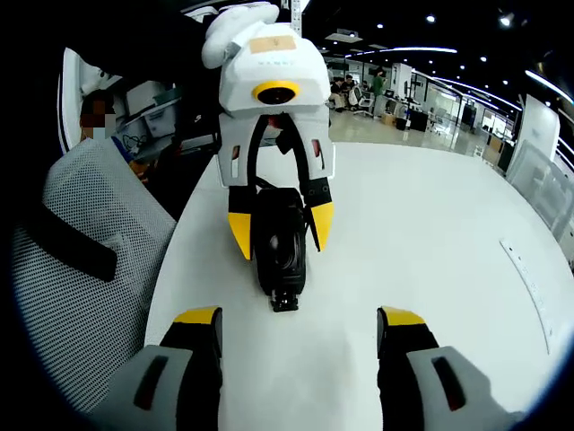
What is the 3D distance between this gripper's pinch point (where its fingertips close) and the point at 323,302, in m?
0.06

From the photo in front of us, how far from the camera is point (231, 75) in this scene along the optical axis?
75mm

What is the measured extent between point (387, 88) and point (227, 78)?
5495mm

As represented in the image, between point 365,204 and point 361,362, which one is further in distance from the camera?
point 365,204

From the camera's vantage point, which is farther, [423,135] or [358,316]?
[423,135]

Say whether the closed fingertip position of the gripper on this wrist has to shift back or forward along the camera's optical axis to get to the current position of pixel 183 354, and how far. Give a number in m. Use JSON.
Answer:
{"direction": "back", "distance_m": 0.075}

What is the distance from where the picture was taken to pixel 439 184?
34.8 centimetres

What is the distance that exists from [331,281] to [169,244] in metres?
0.23

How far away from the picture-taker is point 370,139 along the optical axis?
109.20 inches

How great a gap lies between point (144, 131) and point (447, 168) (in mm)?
1705

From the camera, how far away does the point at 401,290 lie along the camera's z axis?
17.5 cm

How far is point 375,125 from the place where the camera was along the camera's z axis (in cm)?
353.5

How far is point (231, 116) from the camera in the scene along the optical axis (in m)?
0.13

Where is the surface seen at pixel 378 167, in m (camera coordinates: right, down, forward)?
(0.190, -0.120, 0.392)

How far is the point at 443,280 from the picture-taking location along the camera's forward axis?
0.17 meters

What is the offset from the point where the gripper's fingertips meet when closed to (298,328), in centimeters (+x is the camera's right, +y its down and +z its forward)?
(0.0, 3.7, 3.0)

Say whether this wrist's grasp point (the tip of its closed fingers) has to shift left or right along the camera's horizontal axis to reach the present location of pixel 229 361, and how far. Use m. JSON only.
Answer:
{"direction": "left", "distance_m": 0.062}

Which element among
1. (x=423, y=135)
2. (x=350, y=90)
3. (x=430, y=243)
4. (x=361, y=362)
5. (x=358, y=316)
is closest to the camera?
(x=361, y=362)

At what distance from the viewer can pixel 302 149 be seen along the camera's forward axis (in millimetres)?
152

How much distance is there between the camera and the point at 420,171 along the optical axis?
38.6 centimetres

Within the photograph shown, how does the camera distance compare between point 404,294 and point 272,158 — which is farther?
point 272,158

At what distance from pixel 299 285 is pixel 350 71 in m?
5.83

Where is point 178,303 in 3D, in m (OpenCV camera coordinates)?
(-0.128, 0.092, 0.169)

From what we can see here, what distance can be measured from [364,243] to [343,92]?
5110 mm

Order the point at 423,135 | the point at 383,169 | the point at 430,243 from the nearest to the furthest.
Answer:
1. the point at 430,243
2. the point at 383,169
3. the point at 423,135

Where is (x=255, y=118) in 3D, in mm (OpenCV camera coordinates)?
(-31, -81, 133)

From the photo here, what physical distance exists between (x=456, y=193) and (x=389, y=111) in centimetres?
464.3
